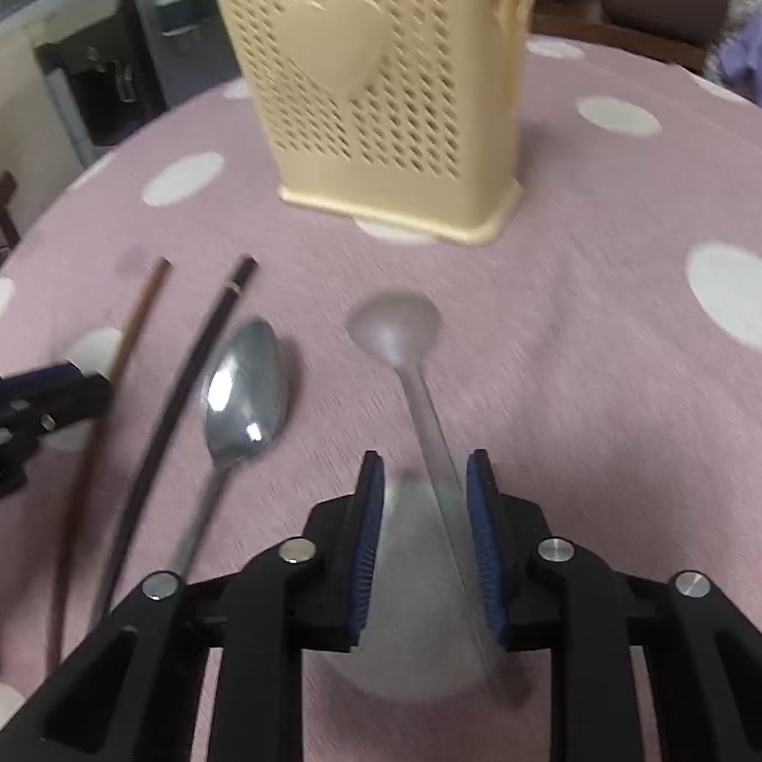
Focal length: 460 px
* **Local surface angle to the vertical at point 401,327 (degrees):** 89 deg
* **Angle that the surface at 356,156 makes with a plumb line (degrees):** 2 deg
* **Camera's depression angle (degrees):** 56 deg
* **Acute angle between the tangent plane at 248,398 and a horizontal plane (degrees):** 35 deg
